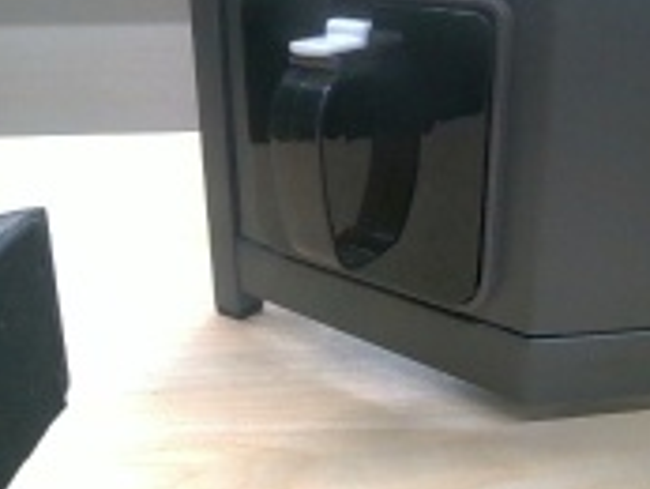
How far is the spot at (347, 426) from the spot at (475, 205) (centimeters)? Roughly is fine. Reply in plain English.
Around 8cm, point to point.
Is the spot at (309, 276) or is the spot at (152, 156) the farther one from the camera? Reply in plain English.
The spot at (152, 156) is the farther one.
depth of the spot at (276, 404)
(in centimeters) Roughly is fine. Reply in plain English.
I'd estimate 27cm.
